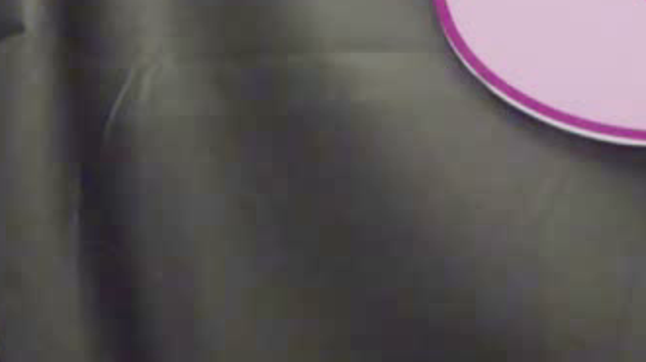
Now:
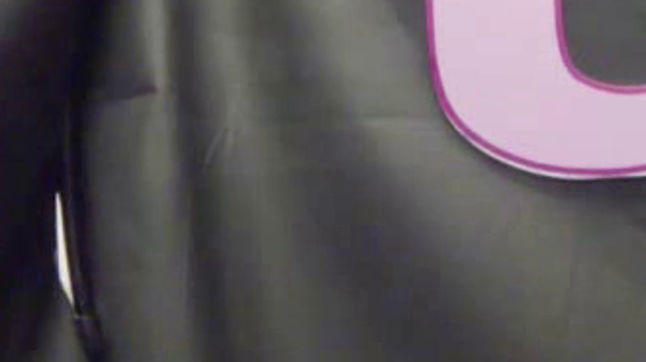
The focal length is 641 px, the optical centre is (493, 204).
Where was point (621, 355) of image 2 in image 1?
out of view
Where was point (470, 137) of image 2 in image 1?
[489, 81]
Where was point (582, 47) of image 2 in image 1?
out of view
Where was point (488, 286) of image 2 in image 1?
[511, 295]
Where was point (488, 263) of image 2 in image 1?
[512, 263]
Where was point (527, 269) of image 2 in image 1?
[567, 272]
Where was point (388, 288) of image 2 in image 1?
[372, 295]
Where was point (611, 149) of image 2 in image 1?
out of view
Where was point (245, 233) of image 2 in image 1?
[175, 222]
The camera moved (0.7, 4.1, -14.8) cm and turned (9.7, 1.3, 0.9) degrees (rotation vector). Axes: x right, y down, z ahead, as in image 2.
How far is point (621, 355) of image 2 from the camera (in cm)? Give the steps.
In image 1: out of view, so can't triangulate
Depth: about 46.7 cm
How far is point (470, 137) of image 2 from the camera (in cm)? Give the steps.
In image 1: (489, 81)
Lens distortion: too large to triangulate
Depth: about 46.9 cm
